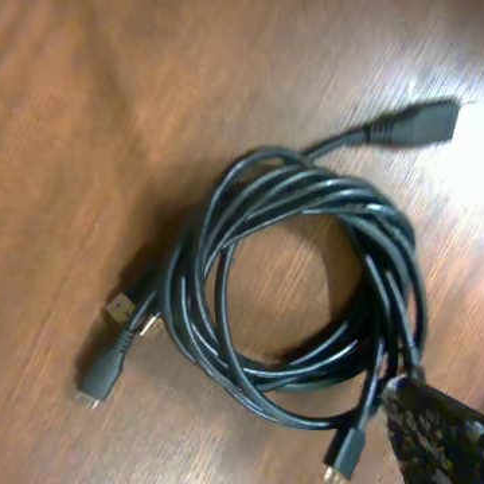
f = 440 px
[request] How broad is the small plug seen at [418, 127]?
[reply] Maybe 1.9 cm.
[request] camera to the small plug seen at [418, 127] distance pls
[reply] Close to 21.2 cm.
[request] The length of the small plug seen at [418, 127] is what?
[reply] About 4.5 cm.
